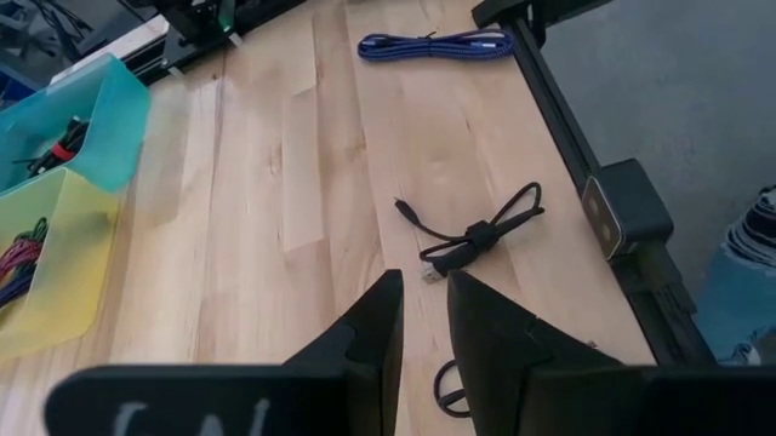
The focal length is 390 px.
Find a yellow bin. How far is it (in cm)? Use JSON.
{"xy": [46, 319], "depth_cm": 36.8}
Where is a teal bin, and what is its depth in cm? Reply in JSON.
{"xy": [101, 95], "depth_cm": 48.2}
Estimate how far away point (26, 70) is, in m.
2.327
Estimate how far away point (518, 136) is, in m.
0.310
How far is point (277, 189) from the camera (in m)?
0.388
